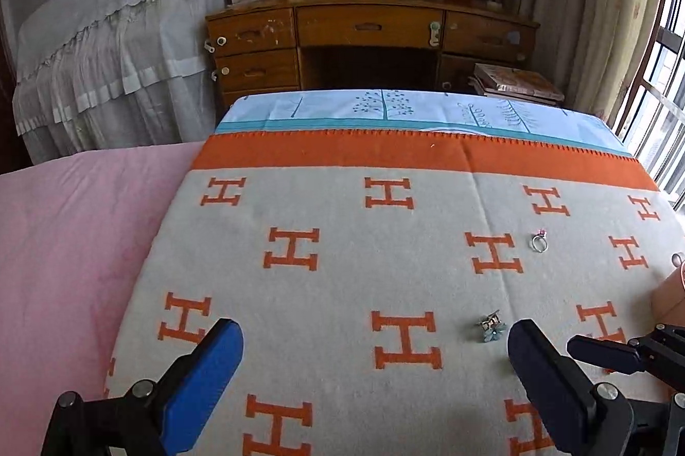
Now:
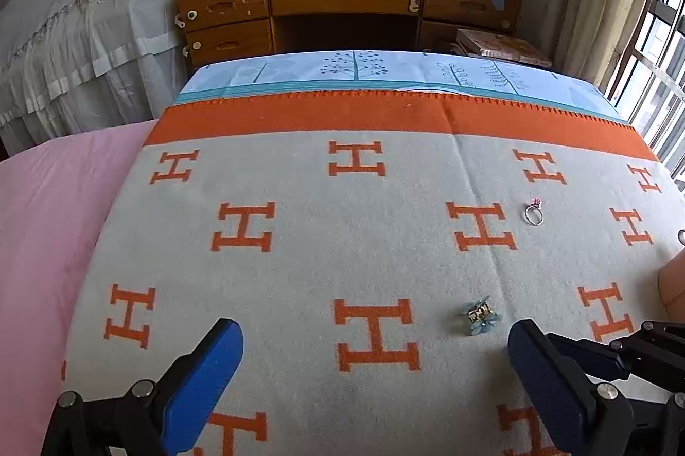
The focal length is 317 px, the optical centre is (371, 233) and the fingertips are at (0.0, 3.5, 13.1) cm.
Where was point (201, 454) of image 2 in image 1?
[250, 439]
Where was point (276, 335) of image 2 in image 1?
[321, 339]
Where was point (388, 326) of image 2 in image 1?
[416, 333]
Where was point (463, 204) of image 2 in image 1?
[479, 234]
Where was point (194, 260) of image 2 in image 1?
[247, 275]
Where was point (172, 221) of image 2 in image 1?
[224, 240]
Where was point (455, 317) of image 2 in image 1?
[471, 327]
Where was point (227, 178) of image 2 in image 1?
[273, 205]
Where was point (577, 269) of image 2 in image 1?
[576, 289]
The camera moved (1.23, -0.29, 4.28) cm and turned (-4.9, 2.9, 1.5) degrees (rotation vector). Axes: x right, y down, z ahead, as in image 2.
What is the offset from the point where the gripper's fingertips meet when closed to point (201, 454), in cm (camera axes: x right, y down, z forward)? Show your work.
Match in image 1: (250, 439)
Lens distortion: too large to triangulate
Depth ≈ 12.7 cm
Right of the camera ≈ -9.6 cm
Down from the camera ≈ 12.5 cm
From the fingertips = (right, down, depth) - fingertips = (-9.6, 12.5, 12.7) - (0.0, 3.5, 13.1) = (-9.6, 9.0, -0.4) cm
Would closing now pinch that exact spot? no
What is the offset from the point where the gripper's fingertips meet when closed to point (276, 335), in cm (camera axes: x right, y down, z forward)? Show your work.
Match in image 1: (321, 339)
Lens distortion: too large to triangulate
Depth ≈ 17.4 cm
Right of the camera ≈ -5.6 cm
Down from the camera ≈ 6.1 cm
From the fingertips = (right, down, depth) - fingertips = (-5.6, 6.1, 17.4) - (0.0, 3.5, 13.1) = (-5.6, 2.6, 4.3) cm
Would closing now pinch that exact spot? no
